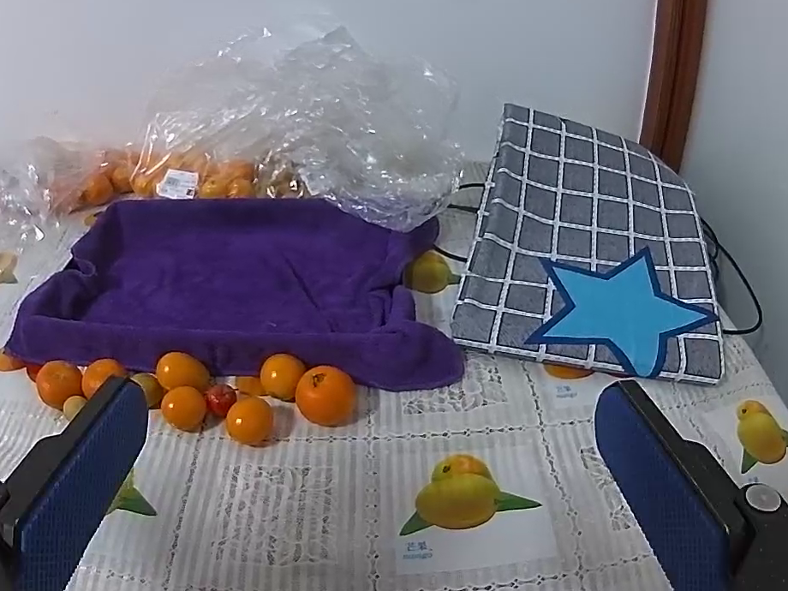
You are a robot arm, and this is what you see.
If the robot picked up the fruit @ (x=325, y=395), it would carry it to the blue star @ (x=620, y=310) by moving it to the right in the frame.
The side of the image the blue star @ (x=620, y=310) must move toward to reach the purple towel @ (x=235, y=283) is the left.
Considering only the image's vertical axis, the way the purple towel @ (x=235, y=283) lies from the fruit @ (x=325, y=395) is up.
